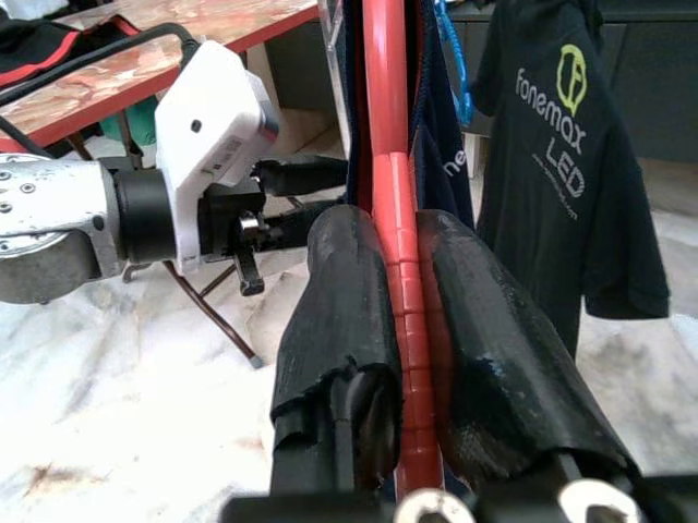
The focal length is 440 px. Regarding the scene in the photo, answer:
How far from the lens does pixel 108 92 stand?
633 mm

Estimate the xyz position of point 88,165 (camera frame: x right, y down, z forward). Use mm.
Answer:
(-122, -43, 202)

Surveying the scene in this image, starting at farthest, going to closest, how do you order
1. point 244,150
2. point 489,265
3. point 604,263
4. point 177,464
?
point 177,464
point 604,263
point 244,150
point 489,265

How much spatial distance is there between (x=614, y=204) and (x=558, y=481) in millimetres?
455

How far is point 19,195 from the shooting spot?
186mm

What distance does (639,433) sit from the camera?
842 millimetres

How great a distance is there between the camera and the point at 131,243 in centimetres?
20.5

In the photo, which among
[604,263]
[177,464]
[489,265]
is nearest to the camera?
[489,265]

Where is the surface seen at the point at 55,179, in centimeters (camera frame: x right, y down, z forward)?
(-13.2, -3.5, 19.2)

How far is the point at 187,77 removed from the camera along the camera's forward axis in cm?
18.1

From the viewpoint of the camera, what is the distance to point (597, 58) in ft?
1.446

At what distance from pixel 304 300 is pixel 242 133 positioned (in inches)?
4.66

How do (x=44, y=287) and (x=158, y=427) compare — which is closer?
(x=44, y=287)

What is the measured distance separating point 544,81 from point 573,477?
1.750 ft

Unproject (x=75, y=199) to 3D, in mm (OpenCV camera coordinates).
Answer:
(-121, -25, 190)

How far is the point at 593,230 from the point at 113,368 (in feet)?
4.017

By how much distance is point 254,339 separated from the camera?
1178 mm

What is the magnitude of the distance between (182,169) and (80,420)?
1.166 metres

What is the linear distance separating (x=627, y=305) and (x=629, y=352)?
0.583 m

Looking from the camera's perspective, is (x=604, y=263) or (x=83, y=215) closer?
(x=83, y=215)

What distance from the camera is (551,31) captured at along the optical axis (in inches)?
19.30

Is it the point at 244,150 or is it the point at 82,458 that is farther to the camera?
the point at 82,458

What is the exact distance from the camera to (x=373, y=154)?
0.318 ft
